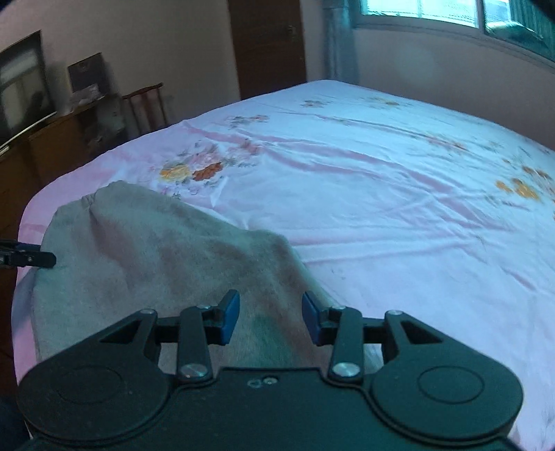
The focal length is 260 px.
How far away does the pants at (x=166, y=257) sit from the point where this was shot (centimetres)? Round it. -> 24 cm.
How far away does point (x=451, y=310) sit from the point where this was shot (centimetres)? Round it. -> 20 cm.
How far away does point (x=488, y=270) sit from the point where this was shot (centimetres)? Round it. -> 23 cm.
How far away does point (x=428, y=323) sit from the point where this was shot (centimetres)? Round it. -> 20 cm.
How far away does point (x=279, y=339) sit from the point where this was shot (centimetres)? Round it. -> 16 cm.
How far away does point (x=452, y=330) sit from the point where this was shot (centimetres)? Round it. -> 18 cm.
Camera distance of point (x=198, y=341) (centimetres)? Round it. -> 7 cm.
